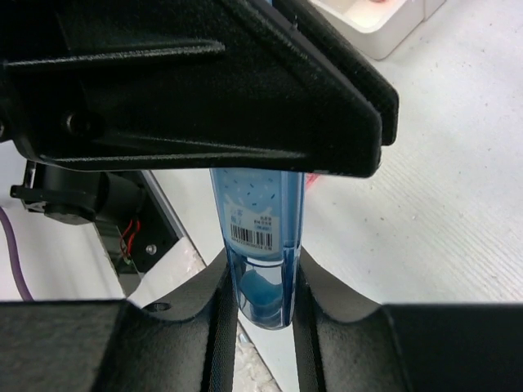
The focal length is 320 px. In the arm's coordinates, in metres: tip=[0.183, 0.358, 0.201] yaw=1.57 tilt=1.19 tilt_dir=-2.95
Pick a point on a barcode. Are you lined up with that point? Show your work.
Barcode: pixel (251, 237)
Spot straight below the gripper: (353, 265)
Offset right in the image: about 0.020 m (measured in the arm's xy plane; from this camera angle, the point appears left of the landing spot)
Offset up in the image: about -0.007 m (measured in the arm's xy plane; from this camera angle, the point appears above the landing spot)
Image right, in the arm's axes = (cos(yaw), sin(yaw)) = (cos(1.57), sin(1.57)) = (0.001, 1.000)
Image up, in the arm's axes = (-sin(yaw), cos(yaw)) = (-1.000, 0.001)
Move = offset right * image right + offset up * image up = 0.020 * (0.001, 1.000) + (-0.007) * (-1.000, 0.001) = (0.007, 0.020) m
Target = tip + move = (0.183, 0.358) + (0.007, 0.020) = (0.190, 0.378) m
Distance to move = sqrt(0.007^2 + 0.020^2) = 0.021 m
Lined up (within 0.02 m)? 0.021 >= 0.02, so no
